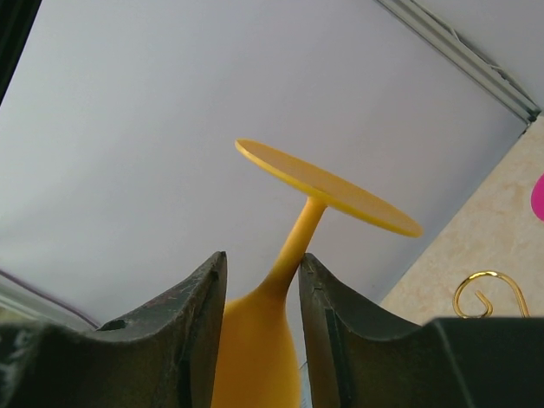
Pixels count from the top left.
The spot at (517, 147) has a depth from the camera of 0.672 m.
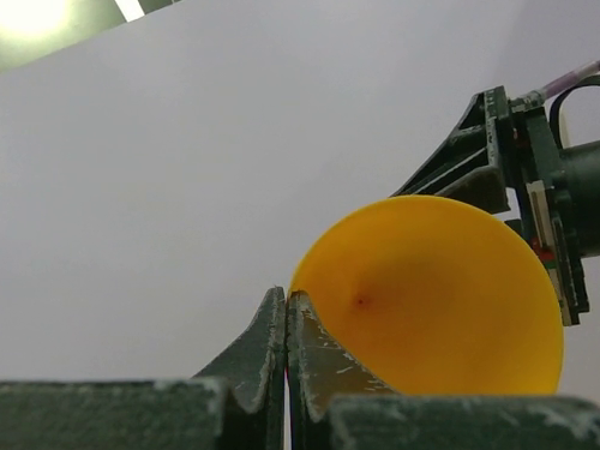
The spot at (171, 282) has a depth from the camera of 0.618 m.
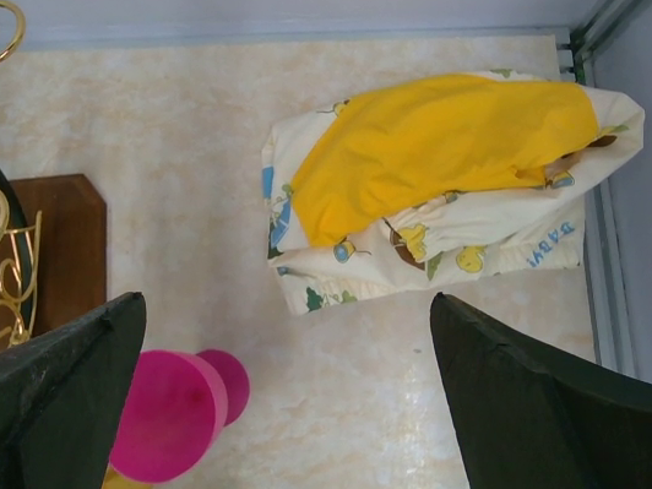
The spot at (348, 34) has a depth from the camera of 0.541 m.
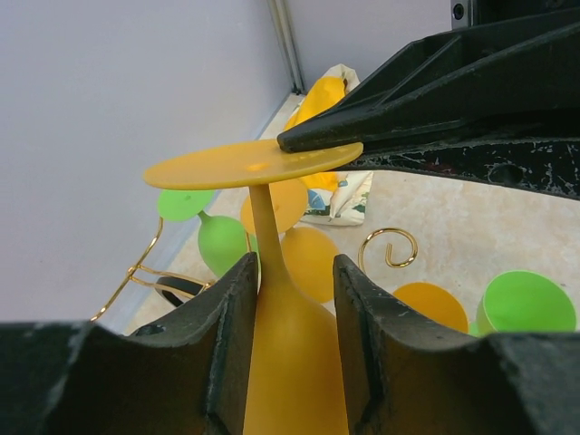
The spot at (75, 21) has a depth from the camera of 0.445 m.
